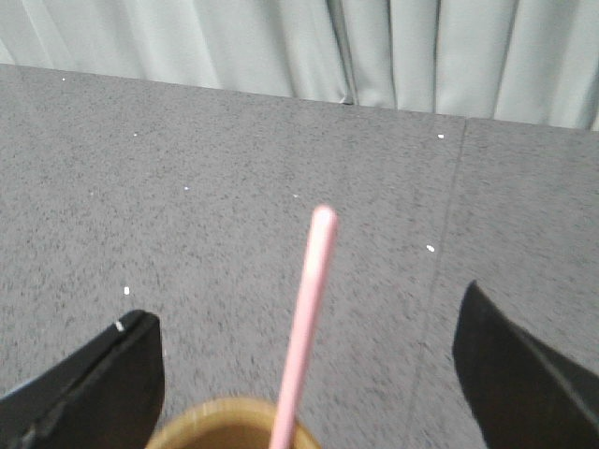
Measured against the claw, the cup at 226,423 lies left.
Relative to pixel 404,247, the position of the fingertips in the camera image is lower.
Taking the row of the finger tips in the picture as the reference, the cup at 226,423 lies below it.
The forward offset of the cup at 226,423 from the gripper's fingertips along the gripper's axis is 5.5 cm.
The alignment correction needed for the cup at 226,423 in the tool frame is 3.3 cm to the left and 8.2 cm down.
